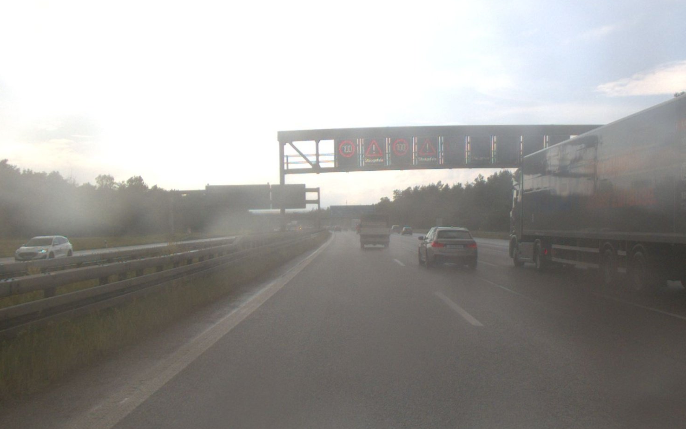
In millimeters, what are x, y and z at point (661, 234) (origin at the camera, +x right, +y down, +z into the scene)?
(6736, 396, 15616)

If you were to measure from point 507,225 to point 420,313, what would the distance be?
1300 cm

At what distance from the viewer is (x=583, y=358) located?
8644 mm

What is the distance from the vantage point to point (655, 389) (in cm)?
700

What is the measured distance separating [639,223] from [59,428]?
14390mm

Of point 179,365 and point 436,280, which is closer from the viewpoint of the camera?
point 179,365

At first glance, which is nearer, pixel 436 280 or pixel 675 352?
pixel 675 352

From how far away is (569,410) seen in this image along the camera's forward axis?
616 centimetres

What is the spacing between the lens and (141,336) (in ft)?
33.1

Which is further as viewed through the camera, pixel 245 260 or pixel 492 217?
pixel 492 217

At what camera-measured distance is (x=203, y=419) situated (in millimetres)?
5996

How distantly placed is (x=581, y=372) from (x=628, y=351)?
1564mm

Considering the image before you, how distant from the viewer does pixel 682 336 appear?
33.4ft

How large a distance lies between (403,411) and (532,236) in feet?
62.6

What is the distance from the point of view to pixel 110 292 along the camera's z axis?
10.6 m

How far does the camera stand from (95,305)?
9.74 m

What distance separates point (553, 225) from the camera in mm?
24097

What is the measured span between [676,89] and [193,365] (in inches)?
369

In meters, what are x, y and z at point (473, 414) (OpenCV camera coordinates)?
(1.07, 1.57, 6.13)

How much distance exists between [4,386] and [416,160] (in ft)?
156

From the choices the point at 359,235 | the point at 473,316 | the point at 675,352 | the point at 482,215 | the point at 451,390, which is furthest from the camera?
the point at 359,235

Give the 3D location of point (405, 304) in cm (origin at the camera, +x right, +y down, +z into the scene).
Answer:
(122, 168, 1465)

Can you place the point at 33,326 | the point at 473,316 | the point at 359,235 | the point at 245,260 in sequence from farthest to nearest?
the point at 359,235
the point at 245,260
the point at 473,316
the point at 33,326
